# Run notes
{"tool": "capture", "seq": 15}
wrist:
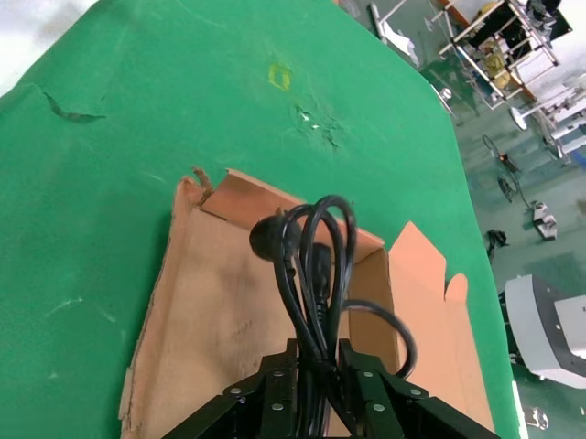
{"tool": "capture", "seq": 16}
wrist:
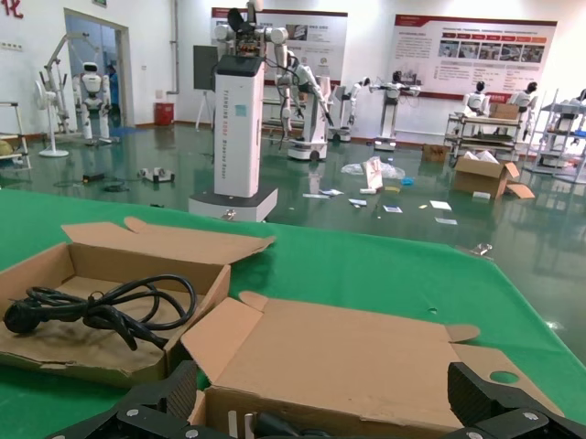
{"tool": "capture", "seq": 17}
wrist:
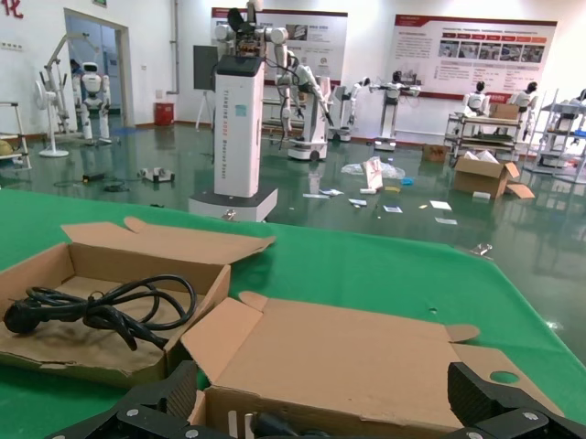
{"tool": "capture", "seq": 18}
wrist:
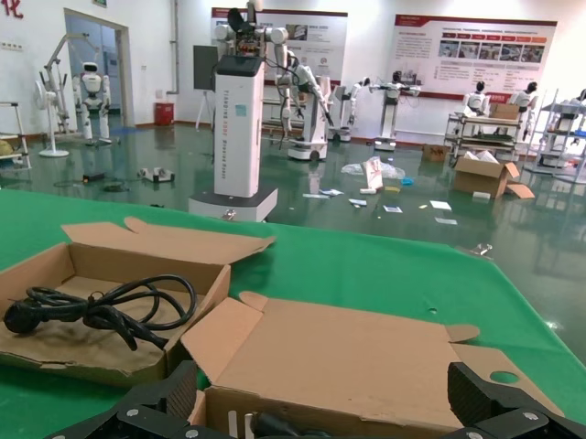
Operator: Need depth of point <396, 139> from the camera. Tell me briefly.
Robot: Maybe 672.0cm.
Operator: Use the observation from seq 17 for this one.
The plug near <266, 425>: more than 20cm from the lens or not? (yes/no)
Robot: Yes
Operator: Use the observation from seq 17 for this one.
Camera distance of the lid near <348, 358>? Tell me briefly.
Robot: 37.1cm, roughly.
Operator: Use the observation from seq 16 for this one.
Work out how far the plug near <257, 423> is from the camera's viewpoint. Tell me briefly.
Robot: About 25.7cm from the camera.
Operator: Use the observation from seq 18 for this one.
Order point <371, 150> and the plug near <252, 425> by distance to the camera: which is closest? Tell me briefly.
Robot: That's the plug near <252, 425>.
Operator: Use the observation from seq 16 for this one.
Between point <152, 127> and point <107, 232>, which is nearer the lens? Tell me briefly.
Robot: The nearer one is point <107, 232>.
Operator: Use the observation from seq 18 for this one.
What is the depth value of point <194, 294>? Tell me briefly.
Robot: Estimated at 40.5cm.
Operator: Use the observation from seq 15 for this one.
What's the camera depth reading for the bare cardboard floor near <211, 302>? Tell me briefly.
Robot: Looks like 27.6cm.
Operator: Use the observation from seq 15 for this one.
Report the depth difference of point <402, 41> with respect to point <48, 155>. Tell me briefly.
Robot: Point <402, 41> is 309.7cm farther back.
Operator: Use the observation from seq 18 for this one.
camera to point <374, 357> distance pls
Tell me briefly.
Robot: About 38.0cm.
